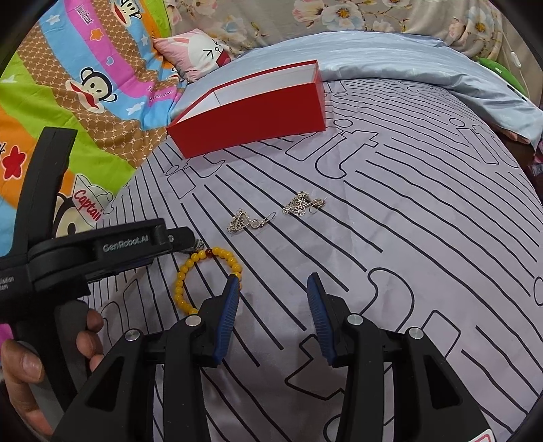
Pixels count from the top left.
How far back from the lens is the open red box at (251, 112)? approx. 231 mm
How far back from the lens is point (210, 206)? approx. 219 mm
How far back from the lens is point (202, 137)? approx. 274 mm
